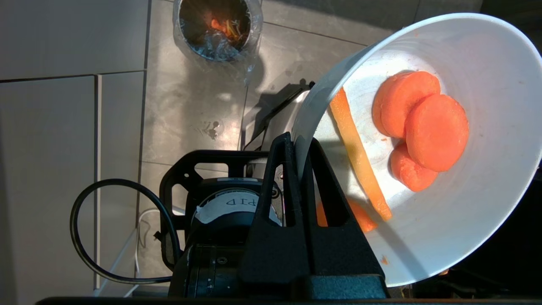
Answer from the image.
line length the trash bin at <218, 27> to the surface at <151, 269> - 105.8 centimetres
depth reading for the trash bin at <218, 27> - 75.9 centimetres
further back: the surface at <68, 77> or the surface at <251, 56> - the surface at <251, 56>
